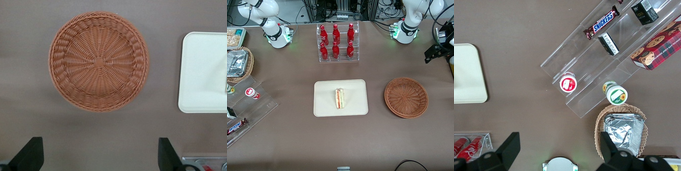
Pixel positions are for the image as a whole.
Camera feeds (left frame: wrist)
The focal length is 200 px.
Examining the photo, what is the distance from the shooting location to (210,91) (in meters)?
0.651

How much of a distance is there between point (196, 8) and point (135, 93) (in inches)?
12.86

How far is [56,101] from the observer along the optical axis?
647 millimetres

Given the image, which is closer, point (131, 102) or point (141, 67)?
point (141, 67)

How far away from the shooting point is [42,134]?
0.670 meters

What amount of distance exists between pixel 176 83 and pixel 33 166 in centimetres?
57.7

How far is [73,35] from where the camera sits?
1.916 ft

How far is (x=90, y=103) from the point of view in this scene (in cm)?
61.3

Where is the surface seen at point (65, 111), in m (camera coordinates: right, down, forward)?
(-0.158, 0.086, 0.655)

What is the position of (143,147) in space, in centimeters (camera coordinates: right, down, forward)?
(10.3, 21.7, 69.0)

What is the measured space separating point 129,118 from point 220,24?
0.422 metres

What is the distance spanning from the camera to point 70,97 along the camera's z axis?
59.7 centimetres

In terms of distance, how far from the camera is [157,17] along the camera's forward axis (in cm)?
59.7

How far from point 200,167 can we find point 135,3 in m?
0.597

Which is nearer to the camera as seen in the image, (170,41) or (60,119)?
(170,41)

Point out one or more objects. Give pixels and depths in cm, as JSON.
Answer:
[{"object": "cream tray", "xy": [201, 75], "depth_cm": 63.8}, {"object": "reddish-brown wicker basket", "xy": [99, 60], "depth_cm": 61.1}]

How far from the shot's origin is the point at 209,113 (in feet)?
2.198
